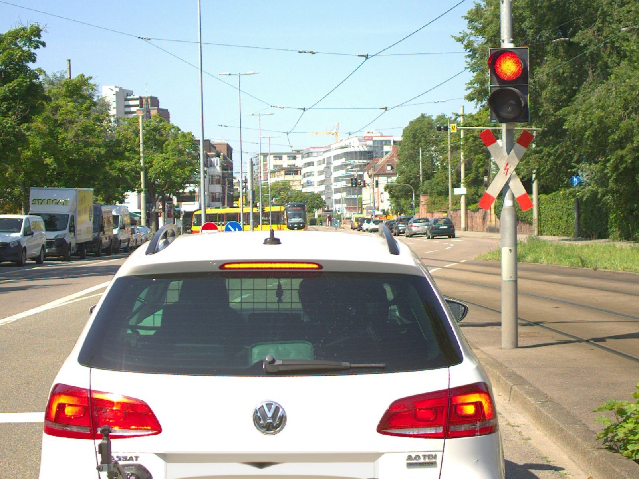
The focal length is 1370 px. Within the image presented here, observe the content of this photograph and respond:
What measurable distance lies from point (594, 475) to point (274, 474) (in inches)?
159

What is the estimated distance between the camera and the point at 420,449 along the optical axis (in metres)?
4.47

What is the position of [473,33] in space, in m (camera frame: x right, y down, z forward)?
(7.07, -9.38, 62.84)

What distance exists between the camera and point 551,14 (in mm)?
55994

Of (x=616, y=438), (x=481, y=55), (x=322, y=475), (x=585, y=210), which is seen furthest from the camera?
(x=585, y=210)

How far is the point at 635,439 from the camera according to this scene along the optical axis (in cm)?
772

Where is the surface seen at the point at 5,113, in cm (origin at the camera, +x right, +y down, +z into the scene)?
(-1256, -500, 5459)

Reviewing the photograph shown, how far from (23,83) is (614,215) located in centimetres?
2720

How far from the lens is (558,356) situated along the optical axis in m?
13.2

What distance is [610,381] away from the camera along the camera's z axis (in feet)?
36.6

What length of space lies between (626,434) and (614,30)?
51140mm

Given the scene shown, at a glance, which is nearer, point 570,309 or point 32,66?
point 570,309

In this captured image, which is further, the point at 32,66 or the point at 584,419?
the point at 32,66

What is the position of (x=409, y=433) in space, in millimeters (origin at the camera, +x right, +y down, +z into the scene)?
(291, 627, 4455)

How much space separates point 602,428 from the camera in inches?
349

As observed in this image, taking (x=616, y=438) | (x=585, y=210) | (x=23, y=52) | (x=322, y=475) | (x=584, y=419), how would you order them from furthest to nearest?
(x=585, y=210) → (x=23, y=52) → (x=584, y=419) → (x=616, y=438) → (x=322, y=475)

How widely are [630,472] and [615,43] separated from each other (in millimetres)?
49503

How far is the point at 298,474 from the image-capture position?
4393 mm

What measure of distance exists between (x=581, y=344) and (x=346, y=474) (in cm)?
1032

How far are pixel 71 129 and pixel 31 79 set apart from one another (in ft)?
36.6

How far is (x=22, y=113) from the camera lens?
55.2 m

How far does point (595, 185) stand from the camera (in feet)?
199

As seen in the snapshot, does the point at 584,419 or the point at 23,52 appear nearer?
the point at 584,419
